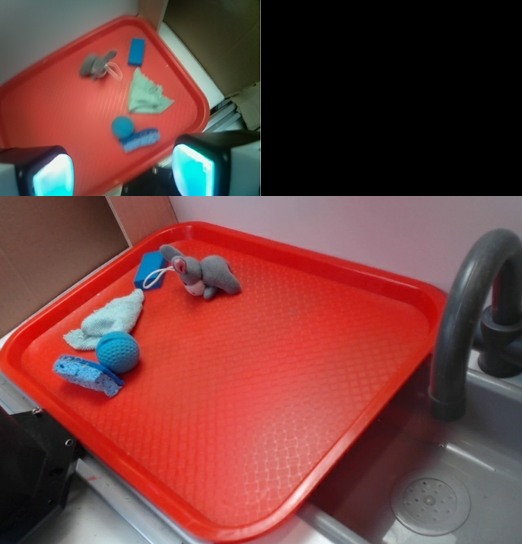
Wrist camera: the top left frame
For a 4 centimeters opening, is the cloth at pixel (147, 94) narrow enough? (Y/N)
N.

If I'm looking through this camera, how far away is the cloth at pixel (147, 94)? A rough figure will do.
I'd say 26 centimeters.

